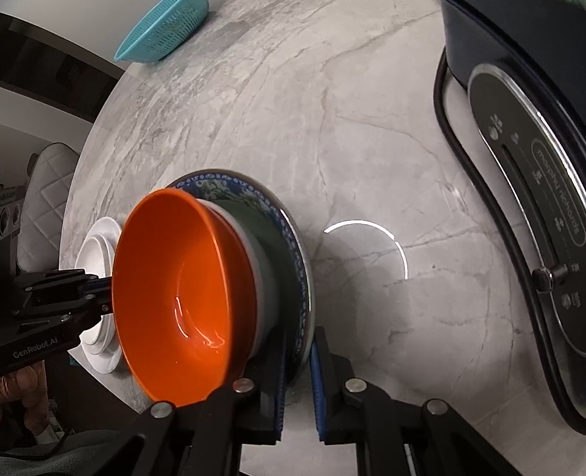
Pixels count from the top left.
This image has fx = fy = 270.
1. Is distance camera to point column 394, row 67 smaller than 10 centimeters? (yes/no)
no
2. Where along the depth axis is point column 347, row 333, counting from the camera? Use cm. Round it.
Roughly 16 centimeters from the viewpoint.
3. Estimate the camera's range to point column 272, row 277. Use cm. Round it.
Approximately 12 centimeters.
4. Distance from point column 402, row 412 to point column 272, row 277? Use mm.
~79 millimeters
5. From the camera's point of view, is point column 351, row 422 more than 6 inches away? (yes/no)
no
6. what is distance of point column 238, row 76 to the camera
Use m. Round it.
Its depth is about 0.28 meters.
